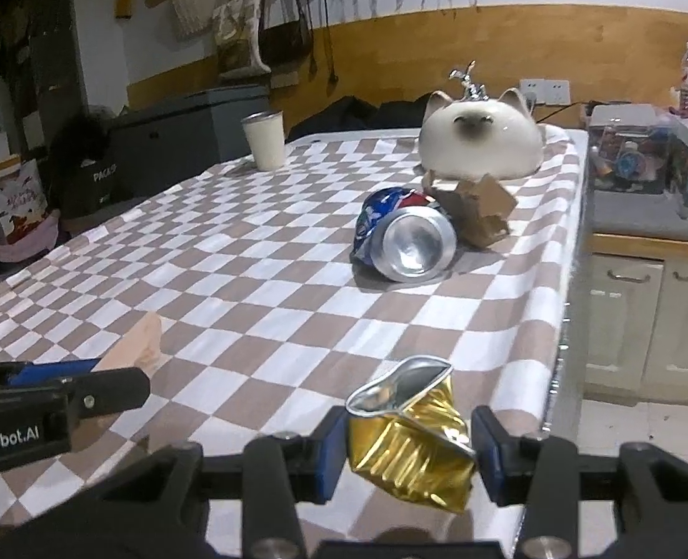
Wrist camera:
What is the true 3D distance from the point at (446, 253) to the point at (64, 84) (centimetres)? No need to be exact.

240 cm.

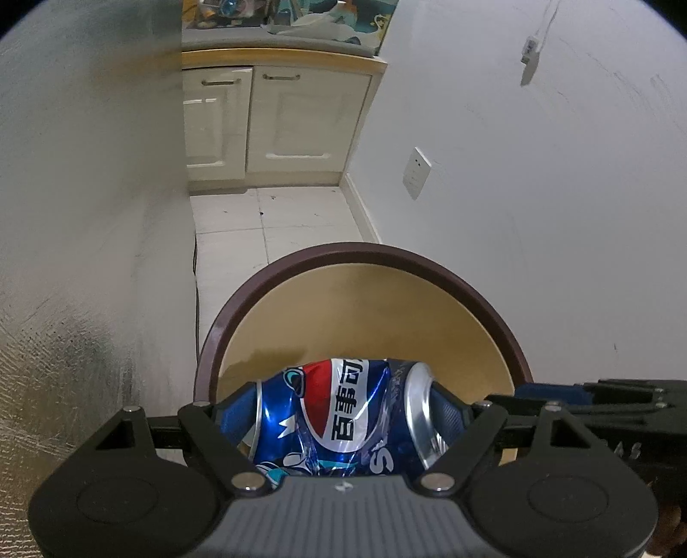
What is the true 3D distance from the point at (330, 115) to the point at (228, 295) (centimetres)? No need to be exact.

61 cm.

